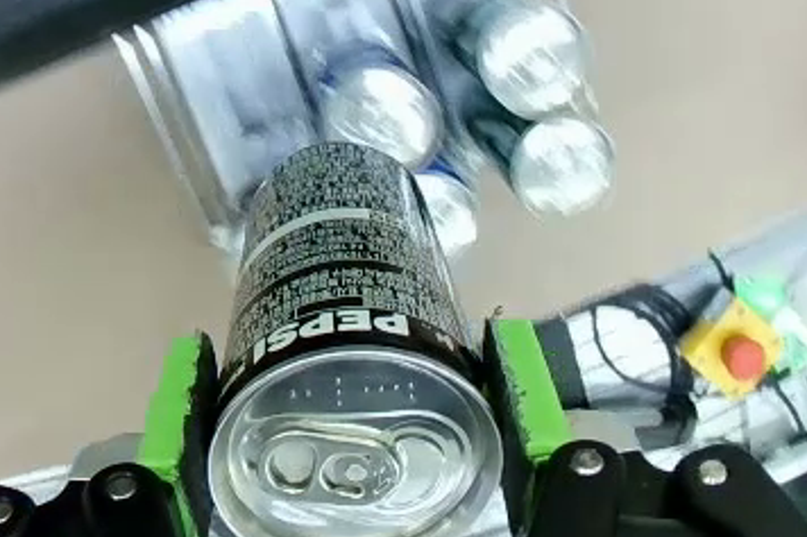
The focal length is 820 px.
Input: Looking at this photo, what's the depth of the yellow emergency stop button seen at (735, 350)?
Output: ~62.5 cm
